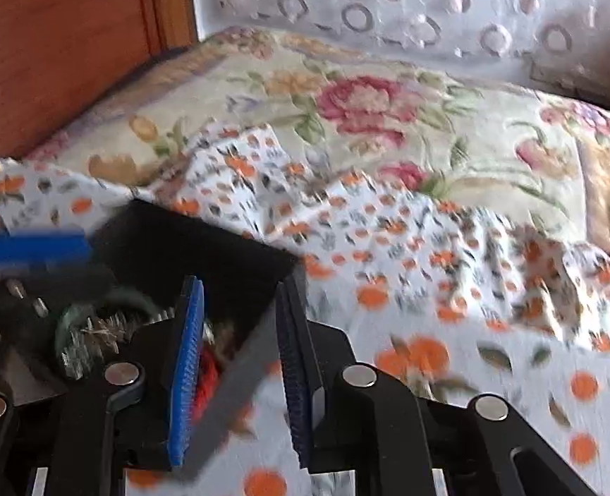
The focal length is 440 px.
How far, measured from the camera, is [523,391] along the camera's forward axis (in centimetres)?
22.8

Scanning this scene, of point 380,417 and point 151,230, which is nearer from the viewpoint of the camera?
point 380,417

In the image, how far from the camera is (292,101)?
103.8 centimetres

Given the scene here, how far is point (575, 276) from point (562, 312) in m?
0.078

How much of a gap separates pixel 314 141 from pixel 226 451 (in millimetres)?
786

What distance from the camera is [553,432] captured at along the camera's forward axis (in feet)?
0.680

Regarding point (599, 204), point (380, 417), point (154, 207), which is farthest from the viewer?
point (599, 204)

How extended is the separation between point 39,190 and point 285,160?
54.4cm

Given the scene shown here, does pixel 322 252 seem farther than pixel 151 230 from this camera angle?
Yes

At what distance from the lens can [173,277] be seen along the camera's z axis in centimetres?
28.0

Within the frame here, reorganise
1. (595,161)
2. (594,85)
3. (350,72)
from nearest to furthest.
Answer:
(595,161) → (350,72) → (594,85)

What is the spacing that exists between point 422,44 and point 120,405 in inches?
80.82

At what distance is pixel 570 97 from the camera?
162.0 centimetres

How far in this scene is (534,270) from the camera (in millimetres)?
635

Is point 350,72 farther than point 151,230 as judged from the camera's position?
Yes

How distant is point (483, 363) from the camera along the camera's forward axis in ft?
0.801

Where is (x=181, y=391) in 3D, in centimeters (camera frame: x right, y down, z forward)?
(-2.3, 2.9, 7.9)

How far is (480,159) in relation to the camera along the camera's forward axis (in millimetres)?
861

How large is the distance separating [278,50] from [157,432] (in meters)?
1.304

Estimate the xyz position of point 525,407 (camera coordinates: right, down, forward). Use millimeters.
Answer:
(131, 96, 220)

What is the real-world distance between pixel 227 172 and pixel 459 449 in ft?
2.279

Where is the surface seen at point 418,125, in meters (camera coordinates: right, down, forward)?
(0.268, -0.274, 0.955)

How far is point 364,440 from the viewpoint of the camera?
75mm
